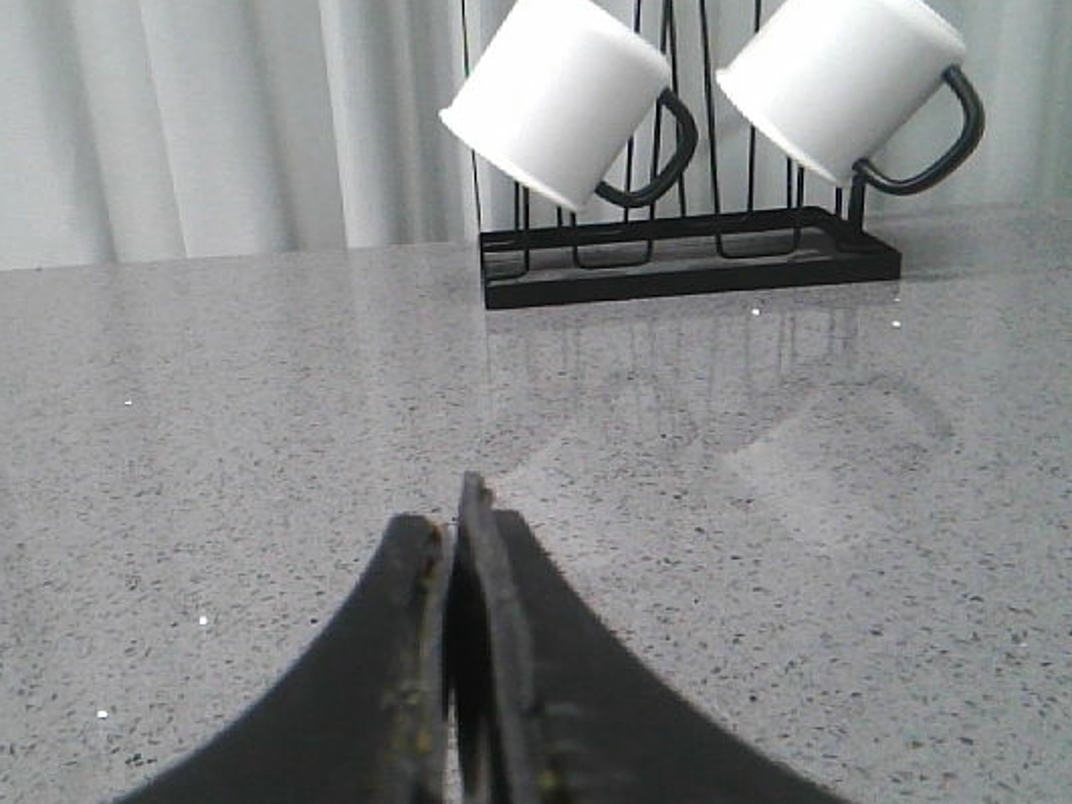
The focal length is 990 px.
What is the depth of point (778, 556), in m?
0.30
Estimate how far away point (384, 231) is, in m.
0.72
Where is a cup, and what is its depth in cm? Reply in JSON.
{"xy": [562, 85], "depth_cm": 48.2}
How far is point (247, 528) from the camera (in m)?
0.34
